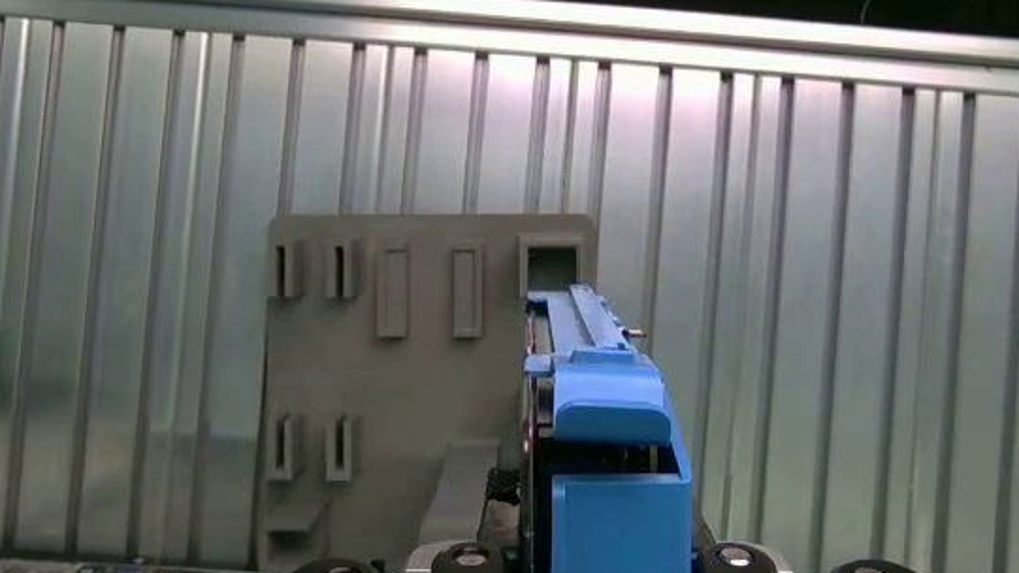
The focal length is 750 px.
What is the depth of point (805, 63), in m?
0.477
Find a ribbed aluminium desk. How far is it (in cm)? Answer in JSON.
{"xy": [844, 291], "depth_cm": 47.6}
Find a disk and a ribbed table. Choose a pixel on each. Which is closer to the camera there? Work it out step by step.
Disk: pixel (605, 494), depth ~ 10.5 cm
Ribbed table: pixel (882, 291), depth ~ 47.6 cm
Depths: 10.5 < 47.6
Closer: disk
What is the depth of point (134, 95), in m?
0.478
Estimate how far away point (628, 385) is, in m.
0.113
